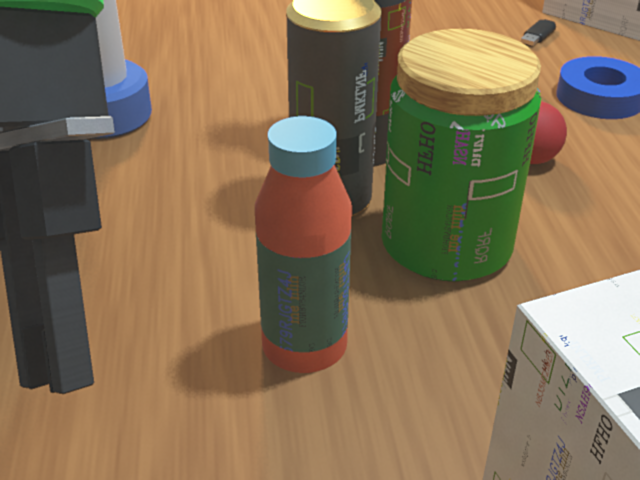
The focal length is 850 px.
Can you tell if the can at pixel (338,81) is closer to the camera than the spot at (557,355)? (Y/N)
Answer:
N
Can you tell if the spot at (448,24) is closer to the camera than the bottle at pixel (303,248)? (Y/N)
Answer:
N
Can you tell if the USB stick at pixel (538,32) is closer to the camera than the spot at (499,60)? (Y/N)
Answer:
N
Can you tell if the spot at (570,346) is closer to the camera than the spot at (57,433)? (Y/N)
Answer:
Y
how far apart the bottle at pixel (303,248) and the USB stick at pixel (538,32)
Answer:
Around 446 millimetres.
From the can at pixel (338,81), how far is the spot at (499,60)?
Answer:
Best guess: 90 millimetres.
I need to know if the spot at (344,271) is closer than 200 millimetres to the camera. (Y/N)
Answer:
N
